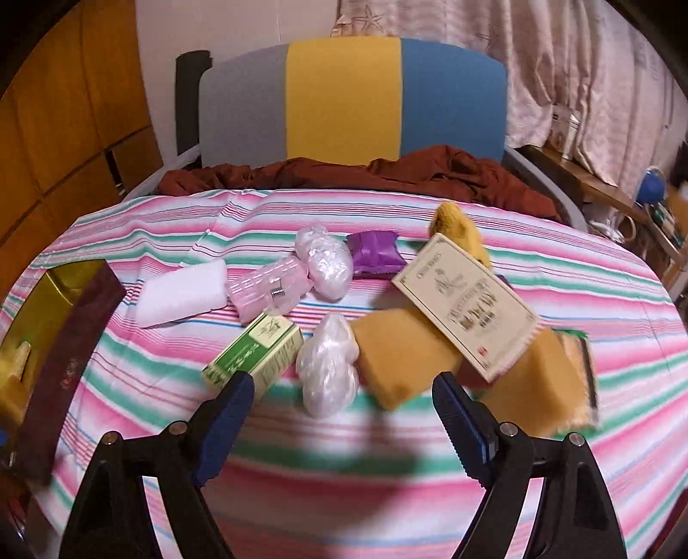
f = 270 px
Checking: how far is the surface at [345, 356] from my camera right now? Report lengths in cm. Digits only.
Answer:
15.5
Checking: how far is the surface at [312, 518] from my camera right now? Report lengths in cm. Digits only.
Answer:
11.4
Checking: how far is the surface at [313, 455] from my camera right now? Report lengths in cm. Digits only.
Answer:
14.2
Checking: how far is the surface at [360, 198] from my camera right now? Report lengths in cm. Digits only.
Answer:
34.7
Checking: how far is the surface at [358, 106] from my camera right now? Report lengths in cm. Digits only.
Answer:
65.7
